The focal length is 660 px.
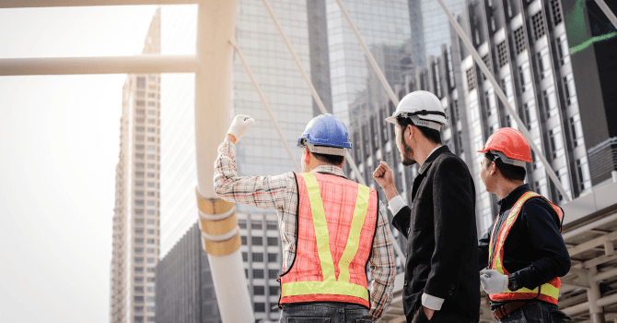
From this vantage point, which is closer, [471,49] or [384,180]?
[384,180]

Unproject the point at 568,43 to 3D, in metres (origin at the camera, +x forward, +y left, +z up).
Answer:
(56.66, -22.38, 10.10)

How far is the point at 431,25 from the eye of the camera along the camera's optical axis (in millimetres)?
66062

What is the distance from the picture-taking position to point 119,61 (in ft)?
27.3

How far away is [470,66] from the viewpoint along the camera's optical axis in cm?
6631

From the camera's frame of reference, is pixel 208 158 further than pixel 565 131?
No

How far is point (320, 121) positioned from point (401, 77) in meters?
72.6

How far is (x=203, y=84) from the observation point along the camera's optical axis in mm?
9102

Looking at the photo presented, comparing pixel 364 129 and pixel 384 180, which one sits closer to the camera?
pixel 384 180

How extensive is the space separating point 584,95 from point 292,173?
183ft

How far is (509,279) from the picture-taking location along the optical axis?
309cm

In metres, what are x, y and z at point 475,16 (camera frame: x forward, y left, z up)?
(68.69, -17.43, 15.13)

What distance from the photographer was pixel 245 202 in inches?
136

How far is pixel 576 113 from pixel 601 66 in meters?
4.42

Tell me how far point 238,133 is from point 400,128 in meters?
1.02

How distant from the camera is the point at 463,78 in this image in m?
67.7

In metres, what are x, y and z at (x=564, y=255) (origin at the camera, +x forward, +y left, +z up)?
(3.14, -1.22, -0.45)

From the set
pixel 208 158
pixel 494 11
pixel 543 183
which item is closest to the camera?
pixel 208 158

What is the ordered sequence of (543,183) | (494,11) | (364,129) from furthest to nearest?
1. (364,129)
2. (494,11)
3. (543,183)

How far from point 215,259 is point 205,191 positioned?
169 centimetres

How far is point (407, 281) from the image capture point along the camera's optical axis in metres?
3.00

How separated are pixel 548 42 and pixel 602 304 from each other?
175 feet

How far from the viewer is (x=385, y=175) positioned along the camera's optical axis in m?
3.64
